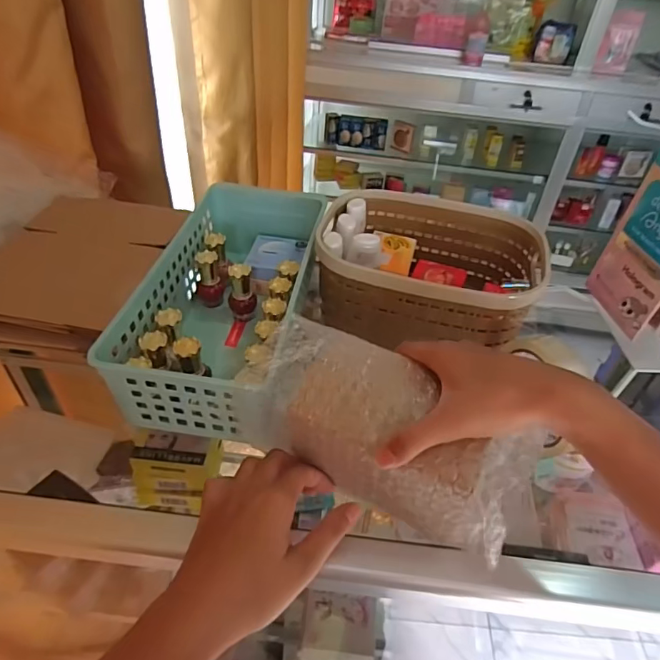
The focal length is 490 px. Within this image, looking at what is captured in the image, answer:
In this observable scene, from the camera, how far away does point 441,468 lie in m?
0.300

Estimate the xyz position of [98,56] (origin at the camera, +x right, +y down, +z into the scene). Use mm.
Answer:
(-280, -331, 587)

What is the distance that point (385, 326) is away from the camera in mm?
476

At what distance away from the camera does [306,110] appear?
2.040 m

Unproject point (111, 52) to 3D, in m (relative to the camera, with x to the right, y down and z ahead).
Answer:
(-0.265, -0.337, 0.589)

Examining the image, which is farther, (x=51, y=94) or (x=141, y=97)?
(x=141, y=97)

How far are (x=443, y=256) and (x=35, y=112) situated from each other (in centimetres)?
51.5

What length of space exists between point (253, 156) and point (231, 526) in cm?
98.0

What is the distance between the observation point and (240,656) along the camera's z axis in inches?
44.99

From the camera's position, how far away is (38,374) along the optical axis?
2.698 feet

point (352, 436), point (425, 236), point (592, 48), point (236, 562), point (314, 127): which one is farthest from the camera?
point (314, 127)

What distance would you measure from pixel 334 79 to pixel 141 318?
63.01 inches

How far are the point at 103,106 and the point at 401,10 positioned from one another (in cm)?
154.1

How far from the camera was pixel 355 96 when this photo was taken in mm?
1756

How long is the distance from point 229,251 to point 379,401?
34.2 centimetres

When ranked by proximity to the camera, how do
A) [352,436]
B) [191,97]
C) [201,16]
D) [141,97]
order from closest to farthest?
1. [352,436]
2. [141,97]
3. [201,16]
4. [191,97]

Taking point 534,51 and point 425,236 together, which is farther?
point 534,51

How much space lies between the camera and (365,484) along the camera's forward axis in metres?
0.345

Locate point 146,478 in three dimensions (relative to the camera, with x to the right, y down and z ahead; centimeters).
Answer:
(-21.3, 17.3, 56.6)

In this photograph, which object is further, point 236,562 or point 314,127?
point 314,127

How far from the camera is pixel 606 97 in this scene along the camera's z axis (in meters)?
1.511

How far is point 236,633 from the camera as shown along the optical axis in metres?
0.267

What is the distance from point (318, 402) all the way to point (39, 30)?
1.757ft
